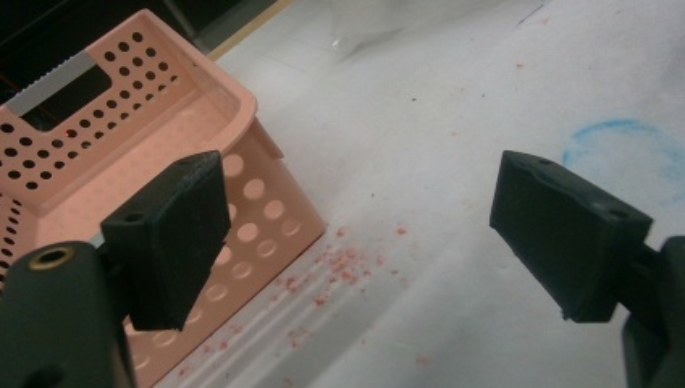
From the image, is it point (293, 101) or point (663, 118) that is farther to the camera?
point (293, 101)

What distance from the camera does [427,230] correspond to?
0.530ft

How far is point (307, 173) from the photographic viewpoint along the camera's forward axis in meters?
0.22

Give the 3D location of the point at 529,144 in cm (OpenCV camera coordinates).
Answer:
(9.1, -2.4, 16.8)

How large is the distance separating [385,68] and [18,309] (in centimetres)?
24.3

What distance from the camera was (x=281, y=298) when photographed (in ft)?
0.56

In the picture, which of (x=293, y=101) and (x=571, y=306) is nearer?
(x=571, y=306)

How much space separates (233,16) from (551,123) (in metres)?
1.70

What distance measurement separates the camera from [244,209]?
143 mm

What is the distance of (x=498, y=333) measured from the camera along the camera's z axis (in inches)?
4.92

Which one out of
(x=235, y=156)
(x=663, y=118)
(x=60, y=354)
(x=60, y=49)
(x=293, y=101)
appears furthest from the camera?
(x=60, y=49)

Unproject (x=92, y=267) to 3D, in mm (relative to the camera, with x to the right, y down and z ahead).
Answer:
(-45, 13, 62)

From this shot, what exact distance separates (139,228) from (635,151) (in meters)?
0.18

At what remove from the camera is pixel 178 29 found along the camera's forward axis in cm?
144.1

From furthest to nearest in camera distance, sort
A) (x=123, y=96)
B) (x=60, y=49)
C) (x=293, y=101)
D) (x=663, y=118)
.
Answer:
(x=60, y=49) > (x=123, y=96) > (x=293, y=101) > (x=663, y=118)

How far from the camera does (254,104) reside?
122mm

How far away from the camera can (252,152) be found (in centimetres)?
13.2

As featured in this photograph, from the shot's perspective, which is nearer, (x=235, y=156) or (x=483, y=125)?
(x=235, y=156)

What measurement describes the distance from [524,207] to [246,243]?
111 mm

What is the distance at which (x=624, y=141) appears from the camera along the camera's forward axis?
0.15m

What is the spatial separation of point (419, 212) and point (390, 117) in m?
0.08

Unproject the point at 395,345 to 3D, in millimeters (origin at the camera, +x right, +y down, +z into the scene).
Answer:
(21, 59, 137)

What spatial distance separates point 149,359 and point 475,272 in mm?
148
